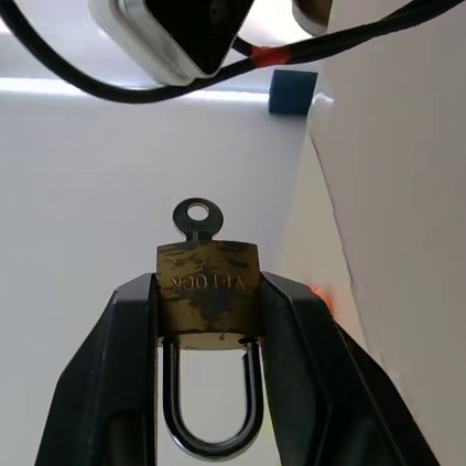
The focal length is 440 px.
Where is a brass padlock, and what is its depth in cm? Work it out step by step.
Pixel: (208, 278)
Endpoints: (156, 275), (259, 272)
Apparent size = √((259 - 156)² + (275 - 272)²) = 103 px
Real size ≈ 2.3 cm
Depth = focal length · real size / apparent size = 440 · 2.3 / 103 = 9.8 cm
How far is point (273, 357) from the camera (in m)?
0.085
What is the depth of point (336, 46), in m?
0.159
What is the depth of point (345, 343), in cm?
7.0
